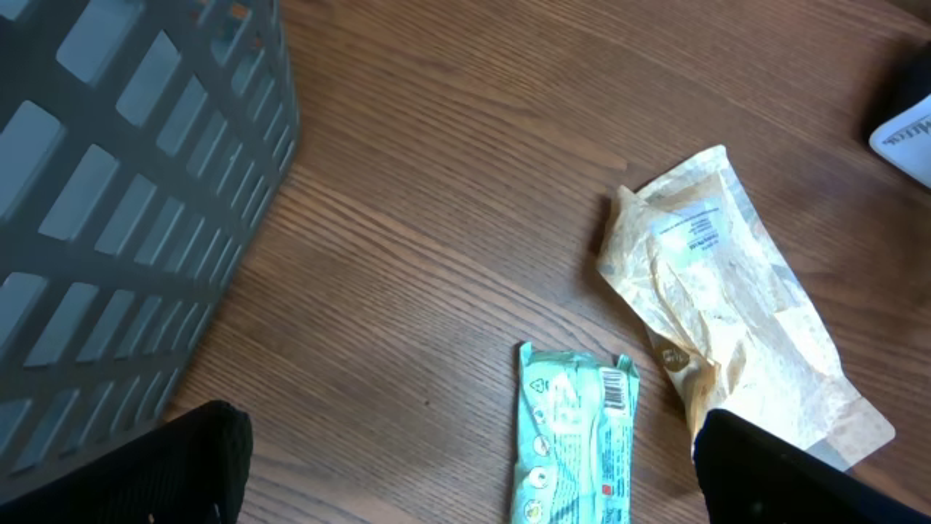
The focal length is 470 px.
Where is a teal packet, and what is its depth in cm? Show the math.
Pixel: (576, 402)
Opposite edges: (519, 432), (632, 438)
Size in pixels = √((632 - 519)² + (438 - 432)²) = 113 px
True size ≈ 7.0 cm
Depth = focal length · true size / size in pixels = 470 · 7.0 / 113 = 29.1 cm
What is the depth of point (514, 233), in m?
0.334
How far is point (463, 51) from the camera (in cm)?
35.6
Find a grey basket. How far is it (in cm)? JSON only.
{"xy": [150, 124], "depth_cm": 14.3}
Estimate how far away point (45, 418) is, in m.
0.154
